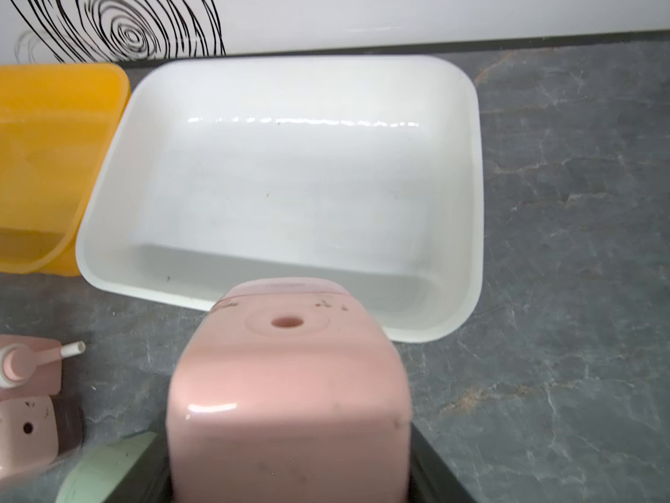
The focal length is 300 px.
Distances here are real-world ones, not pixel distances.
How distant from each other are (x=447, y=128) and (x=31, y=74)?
515 mm

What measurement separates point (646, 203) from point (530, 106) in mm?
136

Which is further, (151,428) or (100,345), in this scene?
(100,345)

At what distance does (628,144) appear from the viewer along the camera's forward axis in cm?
34.8

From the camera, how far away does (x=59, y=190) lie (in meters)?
0.35

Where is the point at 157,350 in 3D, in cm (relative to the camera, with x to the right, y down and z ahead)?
(-18.5, 9.6, 29.2)

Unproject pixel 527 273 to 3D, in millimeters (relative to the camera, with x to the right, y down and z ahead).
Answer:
(172, 19, 309)

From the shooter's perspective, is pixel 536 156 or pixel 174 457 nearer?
pixel 174 457

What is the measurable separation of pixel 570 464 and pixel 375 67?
35.3 centimetres

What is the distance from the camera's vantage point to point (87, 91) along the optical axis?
35.3 cm

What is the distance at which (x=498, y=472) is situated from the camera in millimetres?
261

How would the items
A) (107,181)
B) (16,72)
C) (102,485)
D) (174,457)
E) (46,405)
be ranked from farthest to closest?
(16,72) → (107,181) → (46,405) → (102,485) → (174,457)

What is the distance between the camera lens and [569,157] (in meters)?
0.35

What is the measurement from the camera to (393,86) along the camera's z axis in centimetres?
32.2

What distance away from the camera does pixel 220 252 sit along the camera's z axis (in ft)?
1.05

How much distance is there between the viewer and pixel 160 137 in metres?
0.35

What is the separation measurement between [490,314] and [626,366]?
0.10 m
